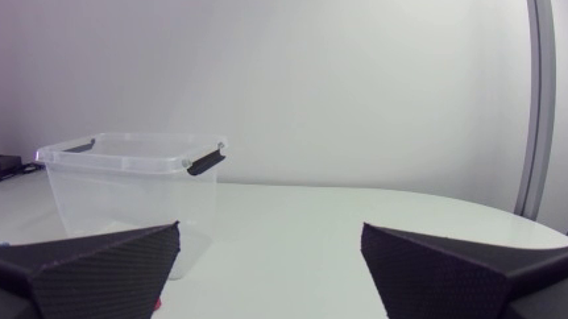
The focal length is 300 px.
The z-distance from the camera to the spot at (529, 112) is 710 millimeters.
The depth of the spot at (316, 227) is 555 millimeters.
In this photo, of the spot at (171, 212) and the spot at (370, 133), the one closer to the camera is the spot at (171, 212).
